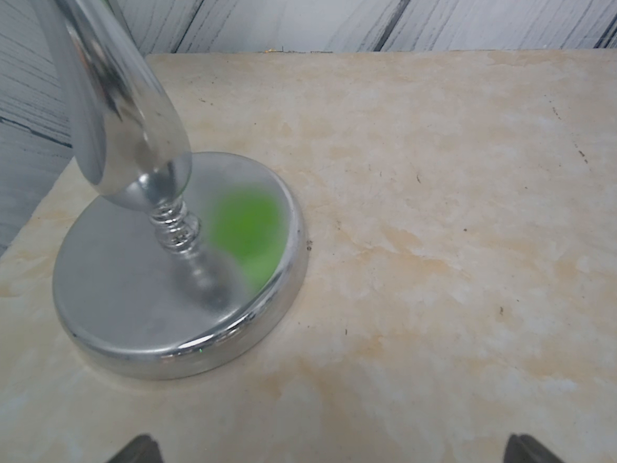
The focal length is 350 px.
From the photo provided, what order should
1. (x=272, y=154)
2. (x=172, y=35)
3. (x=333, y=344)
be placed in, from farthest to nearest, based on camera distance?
1. (x=172, y=35)
2. (x=272, y=154)
3. (x=333, y=344)

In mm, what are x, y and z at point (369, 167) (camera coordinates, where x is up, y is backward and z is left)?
(43, -258, -45)

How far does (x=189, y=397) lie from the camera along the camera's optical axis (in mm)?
163

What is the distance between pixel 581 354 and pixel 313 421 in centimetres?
13.6

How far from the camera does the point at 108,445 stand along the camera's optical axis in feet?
0.500

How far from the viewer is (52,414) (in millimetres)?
162

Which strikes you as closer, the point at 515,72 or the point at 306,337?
the point at 306,337

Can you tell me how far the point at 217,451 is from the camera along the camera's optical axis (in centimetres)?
15.0

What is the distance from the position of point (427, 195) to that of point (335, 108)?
0.116 m

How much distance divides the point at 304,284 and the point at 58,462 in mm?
132

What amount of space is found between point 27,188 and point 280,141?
0.211 m

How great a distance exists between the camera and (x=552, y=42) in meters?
0.343

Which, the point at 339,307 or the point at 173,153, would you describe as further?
the point at 339,307

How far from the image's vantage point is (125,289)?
177 millimetres

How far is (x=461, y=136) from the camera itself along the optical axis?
27.6 cm

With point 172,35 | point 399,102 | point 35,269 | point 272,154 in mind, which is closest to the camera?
point 35,269

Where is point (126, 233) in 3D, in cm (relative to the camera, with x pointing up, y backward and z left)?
(-0.1, -20.3, 10.2)

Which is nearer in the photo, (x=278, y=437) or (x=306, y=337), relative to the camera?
(x=278, y=437)

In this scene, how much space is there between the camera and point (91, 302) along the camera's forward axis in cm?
17.4

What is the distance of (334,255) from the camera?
212 mm

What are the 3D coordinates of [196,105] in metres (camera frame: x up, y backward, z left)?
(0.104, -0.320, 0.098)

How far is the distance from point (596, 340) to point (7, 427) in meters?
0.283

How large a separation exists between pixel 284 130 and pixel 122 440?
0.220m
